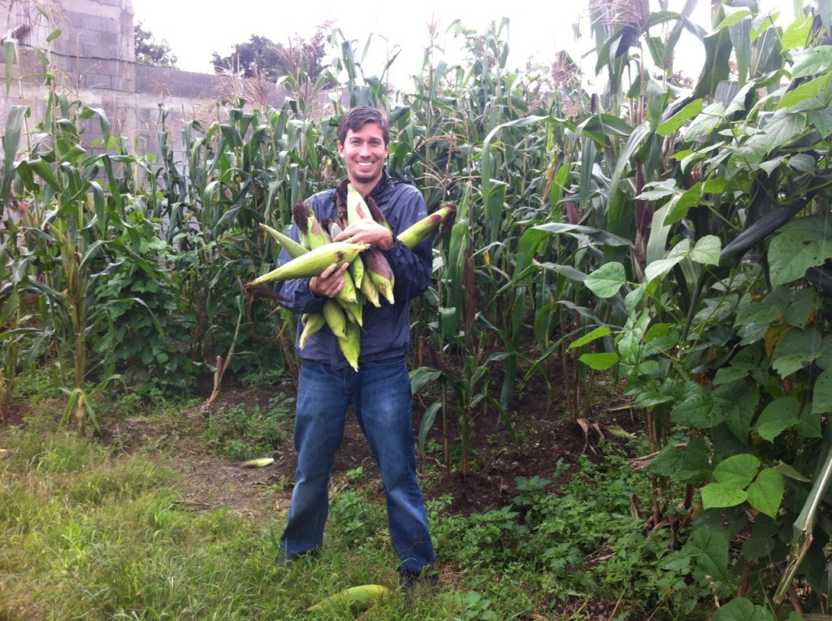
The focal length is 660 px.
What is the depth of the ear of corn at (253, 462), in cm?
388.9
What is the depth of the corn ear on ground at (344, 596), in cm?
236.7
